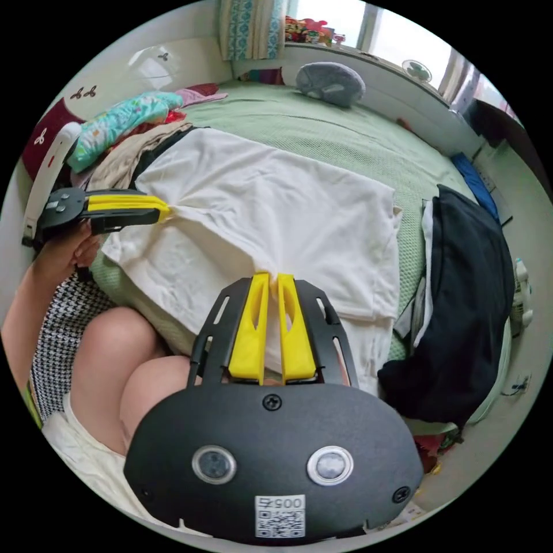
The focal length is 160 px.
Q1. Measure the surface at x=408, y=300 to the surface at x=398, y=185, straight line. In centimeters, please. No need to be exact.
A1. 31 centimeters

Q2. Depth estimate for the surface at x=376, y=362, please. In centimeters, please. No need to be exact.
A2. 17 centimeters

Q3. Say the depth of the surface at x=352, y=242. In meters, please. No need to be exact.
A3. 0.22 meters

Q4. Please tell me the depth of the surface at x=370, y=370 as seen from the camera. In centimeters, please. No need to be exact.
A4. 17 centimeters

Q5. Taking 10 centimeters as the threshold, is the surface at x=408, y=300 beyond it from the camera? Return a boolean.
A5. true

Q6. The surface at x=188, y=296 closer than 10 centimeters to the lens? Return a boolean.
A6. false

